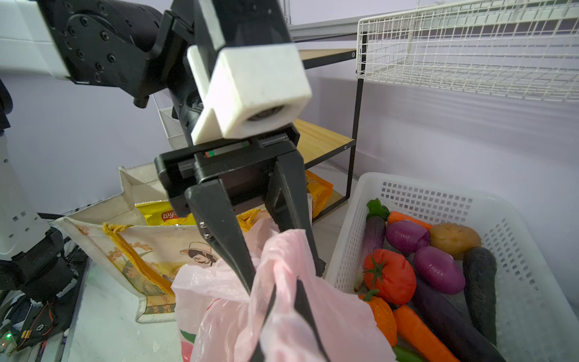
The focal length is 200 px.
Query: The surface at (x=396, y=349) — depth, in cm? Round it. Leave out the unit.
Result: 27
Query: Taking the surface at (x=422, y=96) as the closer one, how much farther is the surface at (x=369, y=147), in cm? Round it. Leave out the unit.
Result: 16
Query: What's the 3D distance the surface at (x=396, y=349) to the surface at (x=68, y=156), in cm? Round it. Leave out the unit.
Result: 88
Query: How far from the camera would you say the surface at (x=301, y=195) is, in cm? Round it. Leave out the unit.
Result: 14
Query: Work out how far the surface at (x=422, y=96) is from the surface at (x=166, y=335). (Unit: cm) Round it. Leave out the unit.
Result: 65
Query: What's the depth to the surface at (x=68, y=156), in cm? Round it. Leave out the unit.
Result: 59
Query: How far into the scene is the surface at (x=166, y=335), counting from the camera, in cm? Round it. Leave out the unit.
Result: 34
